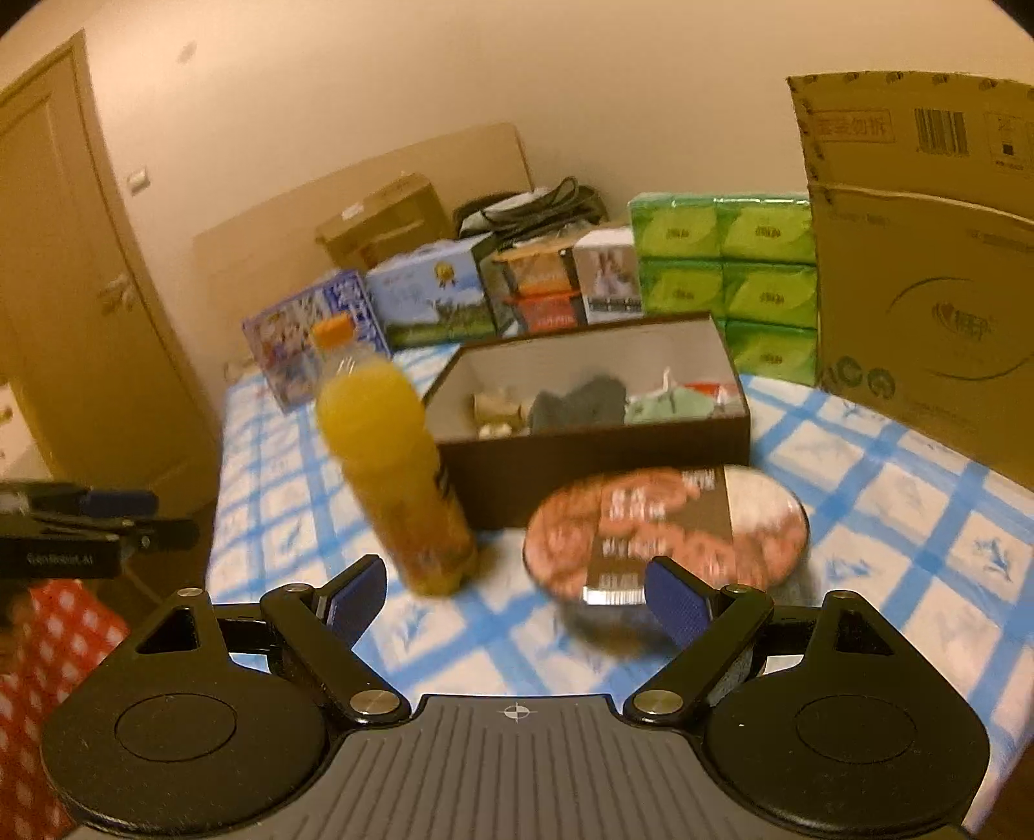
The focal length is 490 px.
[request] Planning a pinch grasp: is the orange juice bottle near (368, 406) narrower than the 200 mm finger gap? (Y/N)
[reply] Y
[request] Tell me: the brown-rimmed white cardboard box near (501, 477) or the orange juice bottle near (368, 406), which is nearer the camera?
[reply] the orange juice bottle
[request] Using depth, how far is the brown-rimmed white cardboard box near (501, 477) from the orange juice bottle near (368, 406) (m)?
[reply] 0.152 m
